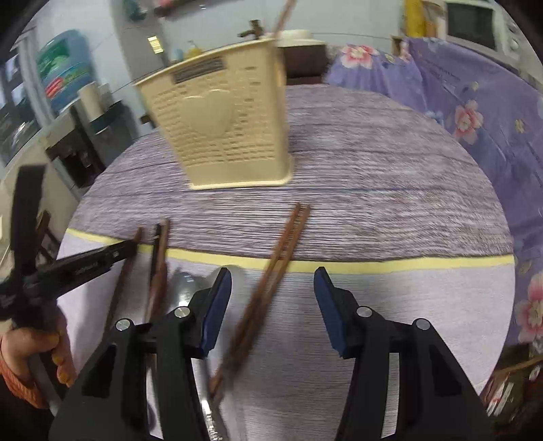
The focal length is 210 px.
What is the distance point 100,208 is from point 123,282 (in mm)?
201

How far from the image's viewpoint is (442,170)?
0.20 metres

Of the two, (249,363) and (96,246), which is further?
(96,246)

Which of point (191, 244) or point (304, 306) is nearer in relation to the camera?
point (304, 306)

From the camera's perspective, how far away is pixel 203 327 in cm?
7.1

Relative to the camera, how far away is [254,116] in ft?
0.56

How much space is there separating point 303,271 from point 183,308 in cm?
10.5

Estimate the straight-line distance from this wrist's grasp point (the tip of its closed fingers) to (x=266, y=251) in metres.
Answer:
0.05

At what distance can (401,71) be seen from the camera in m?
0.51

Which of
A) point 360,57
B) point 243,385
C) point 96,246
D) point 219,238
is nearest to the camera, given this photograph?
point 243,385

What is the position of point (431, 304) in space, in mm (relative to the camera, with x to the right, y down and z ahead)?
(123, 66, 115)

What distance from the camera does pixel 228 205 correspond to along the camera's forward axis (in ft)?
0.74

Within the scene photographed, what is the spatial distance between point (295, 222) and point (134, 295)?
0.18 meters

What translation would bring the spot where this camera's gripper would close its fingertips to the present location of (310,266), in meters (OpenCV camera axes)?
(0.030, 0.001, 0.034)

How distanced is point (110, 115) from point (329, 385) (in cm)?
104.6

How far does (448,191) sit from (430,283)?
0.12 metres

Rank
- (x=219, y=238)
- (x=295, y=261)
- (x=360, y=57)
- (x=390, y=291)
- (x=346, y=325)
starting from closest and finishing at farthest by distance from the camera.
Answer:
(x=346, y=325) < (x=390, y=291) < (x=295, y=261) < (x=219, y=238) < (x=360, y=57)

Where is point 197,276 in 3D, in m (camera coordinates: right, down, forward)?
(-0.067, 0.051, 0.173)

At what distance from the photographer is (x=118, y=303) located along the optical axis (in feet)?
0.53

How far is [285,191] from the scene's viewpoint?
0.730ft

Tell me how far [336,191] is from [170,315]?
190 mm

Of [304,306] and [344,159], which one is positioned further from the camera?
[344,159]

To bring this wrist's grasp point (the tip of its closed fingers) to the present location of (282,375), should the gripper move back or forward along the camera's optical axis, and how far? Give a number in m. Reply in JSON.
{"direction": "back", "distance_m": 0.019}

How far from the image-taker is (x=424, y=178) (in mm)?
196

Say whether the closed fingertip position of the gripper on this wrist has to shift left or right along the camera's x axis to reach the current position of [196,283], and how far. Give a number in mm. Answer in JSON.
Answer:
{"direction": "left", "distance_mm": 66}

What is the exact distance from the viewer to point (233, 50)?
120mm

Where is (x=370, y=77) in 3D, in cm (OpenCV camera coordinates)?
(33.1, -47.8, 52.6)
